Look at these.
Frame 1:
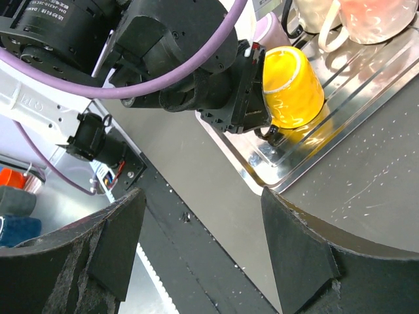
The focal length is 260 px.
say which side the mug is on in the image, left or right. right
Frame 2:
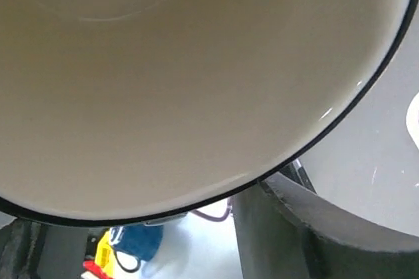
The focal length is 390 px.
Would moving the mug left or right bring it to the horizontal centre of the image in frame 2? right
